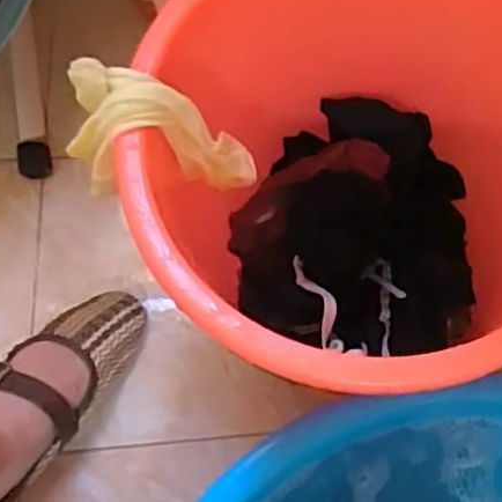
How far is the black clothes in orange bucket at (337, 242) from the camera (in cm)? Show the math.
Opposite edges: (350, 96), (350, 351)
Real size ≈ 22.8 cm
Apparent size = 351 - 96 = 255 px
Focal length ≈ 720 px
Distance from the camera = focal length * real size / apparent size = 720 * 22.8 / 255 = 64.4 cm
